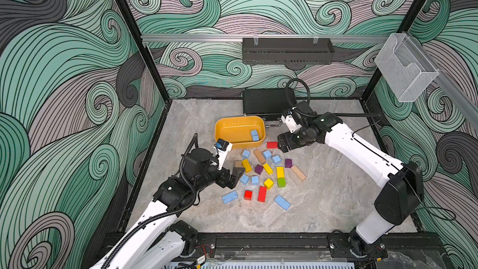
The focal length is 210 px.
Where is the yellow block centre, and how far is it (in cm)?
(269, 170), 93.8 cm
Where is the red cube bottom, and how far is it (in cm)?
(247, 194), 85.9 cm
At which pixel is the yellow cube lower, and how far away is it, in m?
(268, 183), 0.883 m
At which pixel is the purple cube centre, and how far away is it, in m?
(258, 168), 0.930 m
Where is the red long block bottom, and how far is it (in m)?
(262, 194), 0.874 m
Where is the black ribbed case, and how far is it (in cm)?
(266, 93), 120.9 cm
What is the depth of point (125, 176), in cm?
89.5
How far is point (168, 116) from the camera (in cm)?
115.2
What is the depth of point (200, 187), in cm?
59.2
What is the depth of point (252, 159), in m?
0.979
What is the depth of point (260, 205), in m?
0.847
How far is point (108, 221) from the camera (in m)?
0.791
